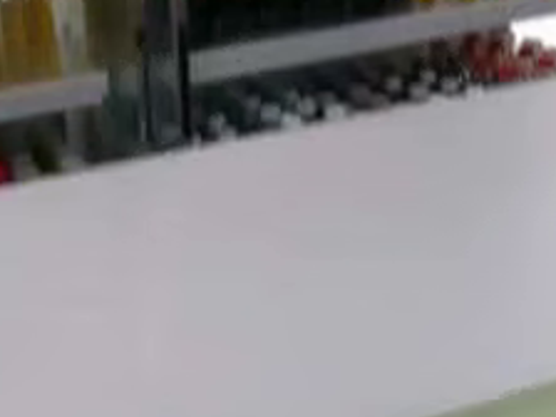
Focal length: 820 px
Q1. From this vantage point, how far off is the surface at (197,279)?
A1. ~0.484 m.

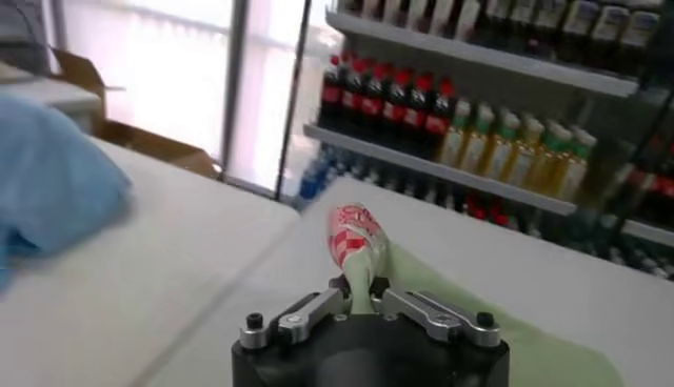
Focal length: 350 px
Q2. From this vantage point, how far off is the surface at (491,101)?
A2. ~1.301 m.

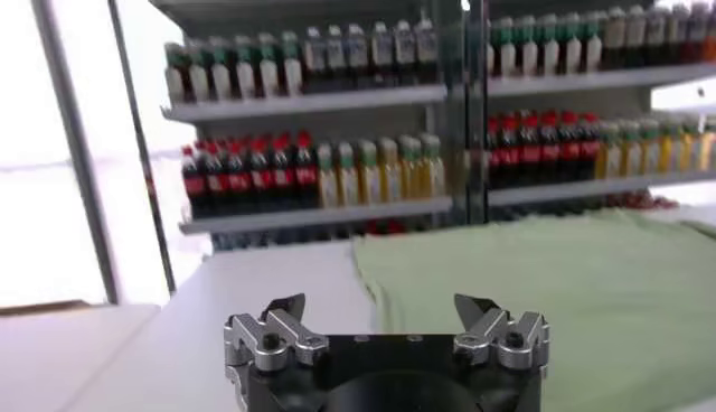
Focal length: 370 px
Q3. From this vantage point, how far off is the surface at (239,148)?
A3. ~1.206 m.

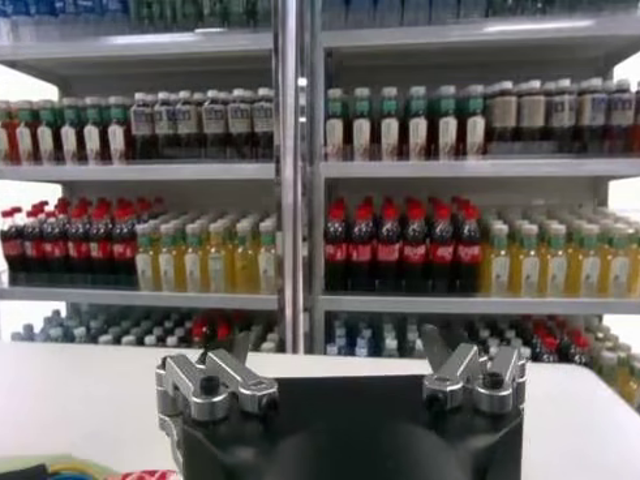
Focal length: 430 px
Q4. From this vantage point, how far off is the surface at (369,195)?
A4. ~1.419 m.

